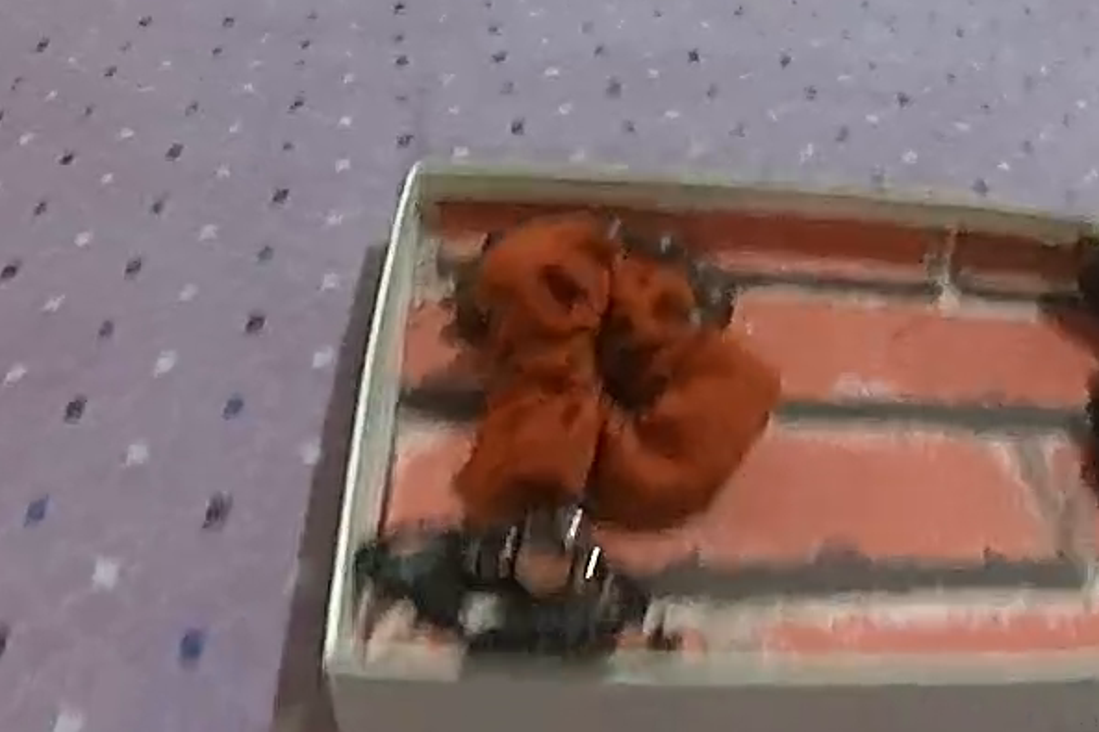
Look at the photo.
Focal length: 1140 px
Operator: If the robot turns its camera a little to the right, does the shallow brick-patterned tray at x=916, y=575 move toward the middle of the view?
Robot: yes
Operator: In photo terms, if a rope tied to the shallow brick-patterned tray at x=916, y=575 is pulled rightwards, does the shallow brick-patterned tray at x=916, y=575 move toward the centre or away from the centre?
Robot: away from the centre
